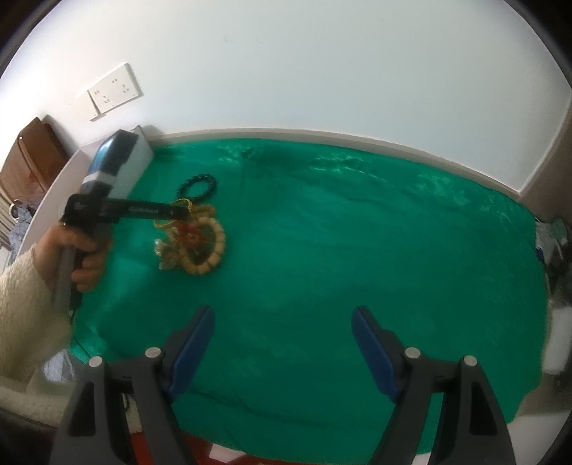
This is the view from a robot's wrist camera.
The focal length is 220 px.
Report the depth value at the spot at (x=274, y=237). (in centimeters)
Approx. 30.6cm.
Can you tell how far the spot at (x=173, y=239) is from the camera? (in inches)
Approx. 12.1in.
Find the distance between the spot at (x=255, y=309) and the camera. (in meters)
Approx. 0.260m.
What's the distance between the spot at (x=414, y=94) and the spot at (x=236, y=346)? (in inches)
Approx. 17.5in.
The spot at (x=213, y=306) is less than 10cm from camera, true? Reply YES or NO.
NO.
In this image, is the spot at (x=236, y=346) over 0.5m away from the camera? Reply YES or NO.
NO.
